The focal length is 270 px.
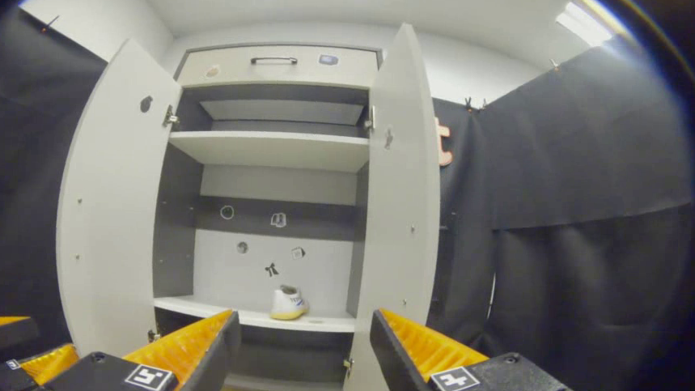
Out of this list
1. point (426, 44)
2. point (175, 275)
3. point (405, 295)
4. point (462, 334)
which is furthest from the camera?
point (426, 44)

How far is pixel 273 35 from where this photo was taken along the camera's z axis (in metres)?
1.566

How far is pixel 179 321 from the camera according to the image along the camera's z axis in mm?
517

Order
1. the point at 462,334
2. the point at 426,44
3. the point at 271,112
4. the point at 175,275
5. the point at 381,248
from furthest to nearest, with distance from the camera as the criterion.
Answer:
the point at 426,44
the point at 462,334
the point at 271,112
the point at 175,275
the point at 381,248

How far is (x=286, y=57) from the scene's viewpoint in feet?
1.883

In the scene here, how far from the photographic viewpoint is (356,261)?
712 mm

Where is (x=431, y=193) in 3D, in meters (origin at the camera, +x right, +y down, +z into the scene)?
(0.092, -0.004, 0.273)

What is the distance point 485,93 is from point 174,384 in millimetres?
1867

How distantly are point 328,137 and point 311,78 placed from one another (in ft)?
0.609

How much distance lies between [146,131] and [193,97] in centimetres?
24.6

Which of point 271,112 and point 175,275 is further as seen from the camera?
point 271,112

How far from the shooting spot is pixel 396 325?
127 millimetres

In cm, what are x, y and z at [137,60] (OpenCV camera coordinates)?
(-38.1, -31.5, 30.3)

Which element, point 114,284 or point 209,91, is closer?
point 114,284

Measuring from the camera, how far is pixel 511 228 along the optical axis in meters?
1.008

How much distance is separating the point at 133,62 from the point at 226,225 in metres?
0.607

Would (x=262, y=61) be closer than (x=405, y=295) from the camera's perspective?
No

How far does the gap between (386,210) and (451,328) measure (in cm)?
99.8

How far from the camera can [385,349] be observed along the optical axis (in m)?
0.112

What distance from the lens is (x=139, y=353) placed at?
2.43 inches

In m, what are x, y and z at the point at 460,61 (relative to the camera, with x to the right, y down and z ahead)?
(0.849, -1.083, 1.479)

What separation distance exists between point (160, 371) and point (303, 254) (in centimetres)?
72.5

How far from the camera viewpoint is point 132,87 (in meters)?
0.316
